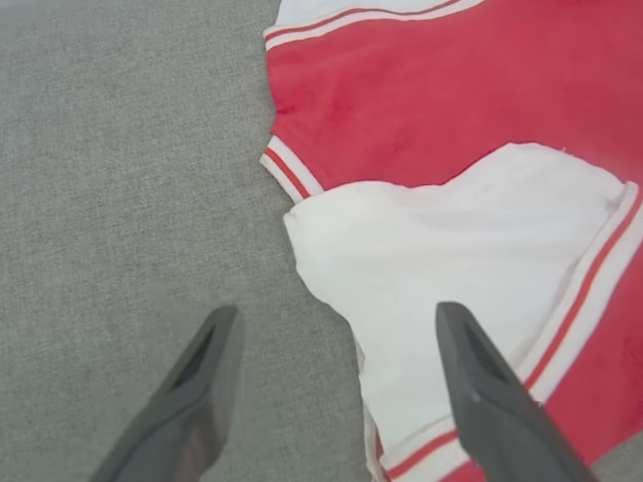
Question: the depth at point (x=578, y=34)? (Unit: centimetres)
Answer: 27.1 centimetres.

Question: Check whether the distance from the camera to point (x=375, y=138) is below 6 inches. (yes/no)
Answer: No.

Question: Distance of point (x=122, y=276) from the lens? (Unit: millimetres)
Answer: 235 millimetres.

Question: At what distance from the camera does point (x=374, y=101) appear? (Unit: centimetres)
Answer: 26.0 centimetres.

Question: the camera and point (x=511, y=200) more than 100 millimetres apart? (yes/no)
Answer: Yes.

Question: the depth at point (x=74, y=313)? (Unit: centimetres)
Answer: 23.1 centimetres.

